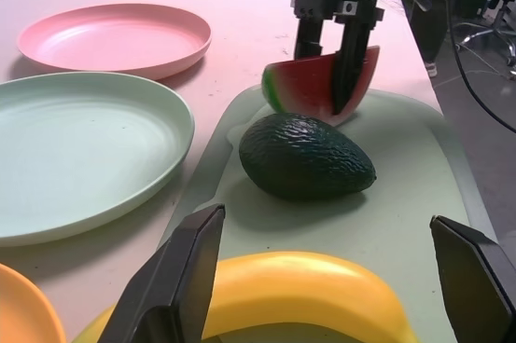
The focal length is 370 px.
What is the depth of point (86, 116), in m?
0.307
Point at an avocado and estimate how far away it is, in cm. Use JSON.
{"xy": [294, 155], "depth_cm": 22.5}
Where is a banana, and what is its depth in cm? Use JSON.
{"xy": [321, 290], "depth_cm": 16.6}
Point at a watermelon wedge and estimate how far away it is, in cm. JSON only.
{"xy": [296, 86], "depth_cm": 28.5}
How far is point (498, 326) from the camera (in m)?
0.083
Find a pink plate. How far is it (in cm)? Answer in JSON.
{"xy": [143, 39], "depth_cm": 43.3}
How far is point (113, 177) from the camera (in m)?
0.257
